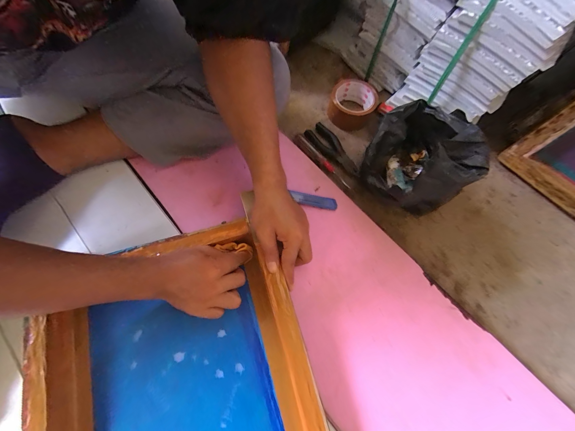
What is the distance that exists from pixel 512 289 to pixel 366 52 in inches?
21.74

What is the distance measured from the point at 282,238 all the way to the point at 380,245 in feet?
0.618

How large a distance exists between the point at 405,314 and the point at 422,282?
6.2 cm

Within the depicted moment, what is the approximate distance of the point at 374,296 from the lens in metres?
0.410

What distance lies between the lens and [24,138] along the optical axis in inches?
15.89

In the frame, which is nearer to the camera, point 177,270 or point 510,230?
point 177,270

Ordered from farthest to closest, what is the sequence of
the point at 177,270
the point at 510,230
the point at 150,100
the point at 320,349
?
1. the point at 510,230
2. the point at 150,100
3. the point at 320,349
4. the point at 177,270

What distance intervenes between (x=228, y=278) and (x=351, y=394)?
25.4 cm

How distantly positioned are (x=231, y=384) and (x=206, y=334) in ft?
0.263

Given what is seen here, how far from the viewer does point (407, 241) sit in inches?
17.93

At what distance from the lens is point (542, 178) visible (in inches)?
18.20

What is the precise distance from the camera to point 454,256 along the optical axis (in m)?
0.450

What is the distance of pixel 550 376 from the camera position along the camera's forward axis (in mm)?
384

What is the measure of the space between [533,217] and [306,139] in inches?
18.48

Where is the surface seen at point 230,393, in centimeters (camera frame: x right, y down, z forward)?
(-8.3, 26.0, 35.4)

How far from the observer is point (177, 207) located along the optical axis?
459mm

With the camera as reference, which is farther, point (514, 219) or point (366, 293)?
point (514, 219)

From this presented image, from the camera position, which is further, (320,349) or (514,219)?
(514,219)

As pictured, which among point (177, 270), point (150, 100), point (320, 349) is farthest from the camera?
point (150, 100)

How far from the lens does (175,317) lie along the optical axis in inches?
14.98

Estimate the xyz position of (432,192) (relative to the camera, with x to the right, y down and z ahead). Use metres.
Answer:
(0.210, -0.034, 0.350)

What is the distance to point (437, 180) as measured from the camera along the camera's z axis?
34.4 centimetres

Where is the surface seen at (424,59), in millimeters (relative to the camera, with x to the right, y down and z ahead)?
(254, -291, 451)
